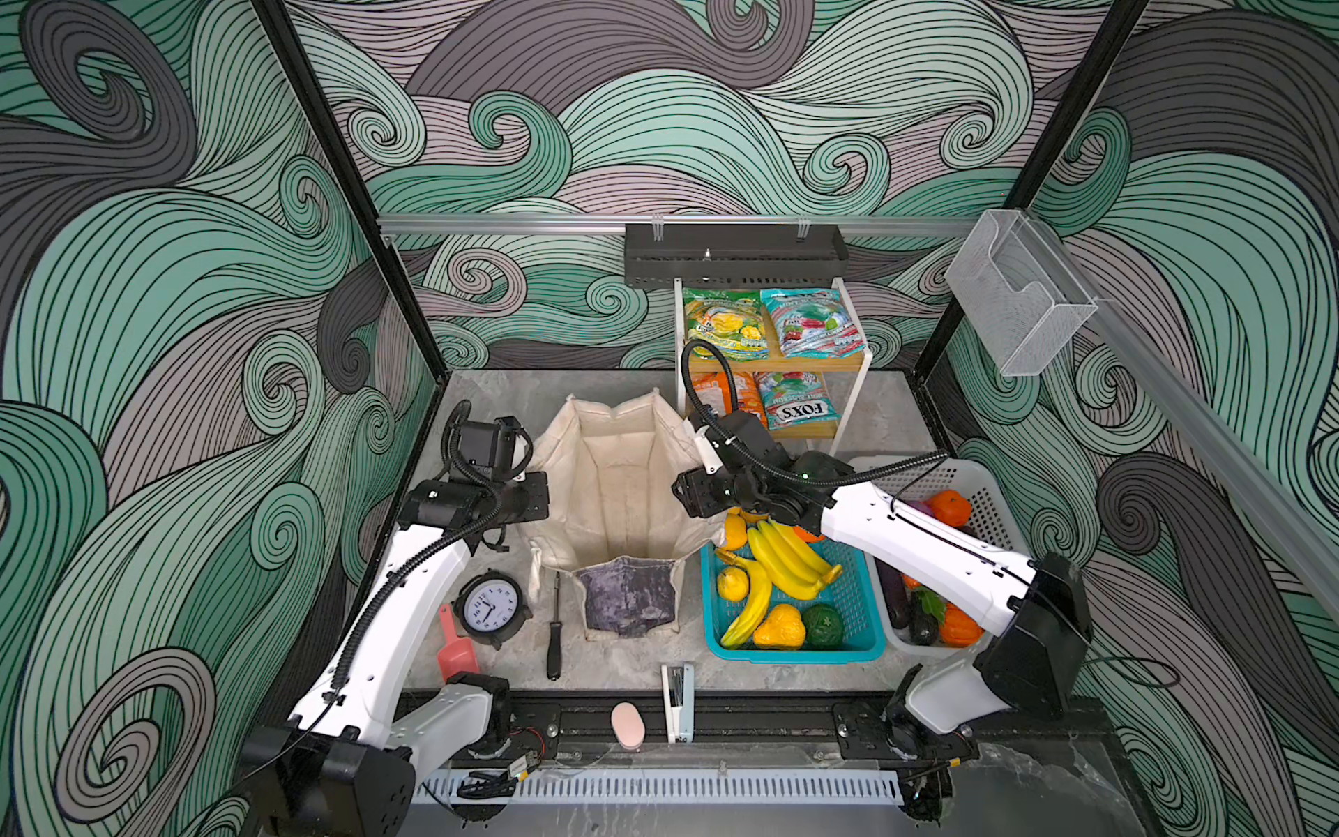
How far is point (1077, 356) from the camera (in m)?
0.822
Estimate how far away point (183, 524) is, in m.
0.604
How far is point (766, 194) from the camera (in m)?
0.941
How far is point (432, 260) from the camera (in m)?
1.048
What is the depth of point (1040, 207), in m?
0.898
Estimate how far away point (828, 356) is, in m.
0.778
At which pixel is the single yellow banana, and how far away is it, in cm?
(759, 591), 83.2 cm
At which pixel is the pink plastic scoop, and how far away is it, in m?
(457, 656), 0.815 m
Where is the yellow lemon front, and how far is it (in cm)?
(733, 584), 84.7 cm
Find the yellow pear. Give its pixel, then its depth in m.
(784, 630), 0.792 m
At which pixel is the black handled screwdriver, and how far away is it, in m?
(555, 628), 0.842 m
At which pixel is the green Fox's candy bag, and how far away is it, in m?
(791, 399), 0.927 m
